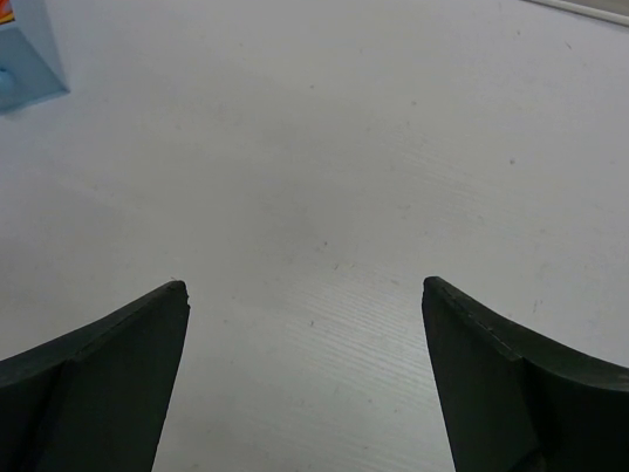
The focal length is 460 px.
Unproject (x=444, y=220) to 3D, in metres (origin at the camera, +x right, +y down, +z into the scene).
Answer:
(0.099, -0.012, 0.350)

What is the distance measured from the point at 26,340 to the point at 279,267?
18.1 centimetres

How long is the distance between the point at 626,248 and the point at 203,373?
0.323 metres

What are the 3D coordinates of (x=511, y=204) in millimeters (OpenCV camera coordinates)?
(152, -25, 355)

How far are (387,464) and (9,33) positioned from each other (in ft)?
1.261

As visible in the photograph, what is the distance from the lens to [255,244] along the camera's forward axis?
343 millimetres

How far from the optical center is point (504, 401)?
84mm

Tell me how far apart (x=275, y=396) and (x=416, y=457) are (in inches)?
3.89

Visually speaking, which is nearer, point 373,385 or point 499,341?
point 499,341

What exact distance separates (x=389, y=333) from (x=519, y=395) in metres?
0.250

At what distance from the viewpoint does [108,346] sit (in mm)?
95

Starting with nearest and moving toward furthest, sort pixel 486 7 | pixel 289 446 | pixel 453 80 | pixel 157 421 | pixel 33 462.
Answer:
pixel 33 462, pixel 157 421, pixel 289 446, pixel 453 80, pixel 486 7

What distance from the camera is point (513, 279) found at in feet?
1.103

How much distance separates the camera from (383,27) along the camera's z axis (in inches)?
16.15

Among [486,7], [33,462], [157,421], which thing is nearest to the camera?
[33,462]

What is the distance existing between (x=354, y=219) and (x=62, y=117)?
252mm

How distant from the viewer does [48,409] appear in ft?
0.246

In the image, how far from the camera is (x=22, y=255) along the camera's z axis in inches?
13.35

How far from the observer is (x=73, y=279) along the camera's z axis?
33.3 cm

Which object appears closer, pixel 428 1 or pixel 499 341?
pixel 499 341

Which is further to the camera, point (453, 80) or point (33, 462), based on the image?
point (453, 80)

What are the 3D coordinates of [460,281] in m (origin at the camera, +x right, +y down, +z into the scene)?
(0.106, 0.033, 0.335)

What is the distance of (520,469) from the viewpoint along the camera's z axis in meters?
0.077
